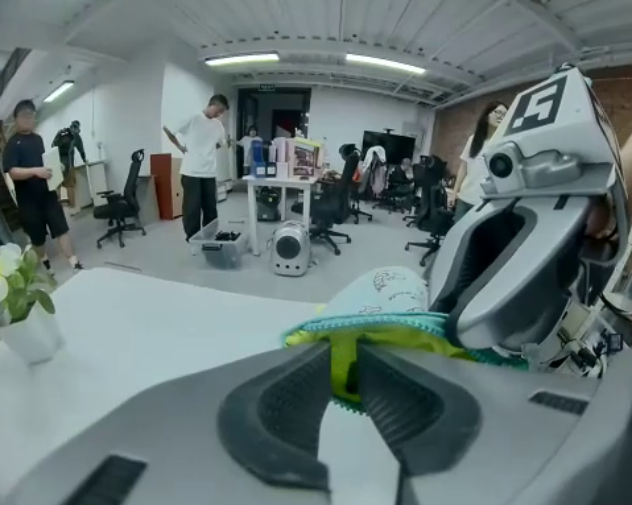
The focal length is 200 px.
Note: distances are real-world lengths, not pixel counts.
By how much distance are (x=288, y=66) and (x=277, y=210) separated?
2823 millimetres

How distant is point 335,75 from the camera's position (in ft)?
10.65

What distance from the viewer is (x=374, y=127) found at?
12.701ft

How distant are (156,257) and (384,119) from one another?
4808 millimetres

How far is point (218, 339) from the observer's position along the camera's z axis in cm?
21.9

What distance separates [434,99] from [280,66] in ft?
11.08

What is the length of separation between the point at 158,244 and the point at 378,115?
4660 mm

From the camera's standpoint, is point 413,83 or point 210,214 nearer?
point 210,214

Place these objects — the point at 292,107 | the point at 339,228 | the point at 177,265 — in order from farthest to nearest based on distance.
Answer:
the point at 292,107
the point at 339,228
the point at 177,265

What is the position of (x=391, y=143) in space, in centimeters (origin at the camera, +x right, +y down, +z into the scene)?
(165.6, -249.5, 393.1)

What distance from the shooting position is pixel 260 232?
8.012ft

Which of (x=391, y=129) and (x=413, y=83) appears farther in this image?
(x=391, y=129)

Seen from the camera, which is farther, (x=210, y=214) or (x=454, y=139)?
(x=454, y=139)

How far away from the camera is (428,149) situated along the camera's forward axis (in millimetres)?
3994

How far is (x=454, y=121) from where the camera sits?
9.894ft

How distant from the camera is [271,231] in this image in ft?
8.16

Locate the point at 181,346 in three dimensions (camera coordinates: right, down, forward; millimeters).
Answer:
(-158, 108, 203)

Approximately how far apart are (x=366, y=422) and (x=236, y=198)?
4.46 m

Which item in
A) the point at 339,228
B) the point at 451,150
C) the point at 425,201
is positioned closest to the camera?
the point at 425,201

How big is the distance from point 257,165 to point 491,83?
373.2cm

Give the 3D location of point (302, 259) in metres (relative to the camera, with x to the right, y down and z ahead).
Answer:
(-0.105, 0.053, 1.583)

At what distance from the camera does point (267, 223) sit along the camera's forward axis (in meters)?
2.72

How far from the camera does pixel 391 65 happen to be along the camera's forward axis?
2.12m
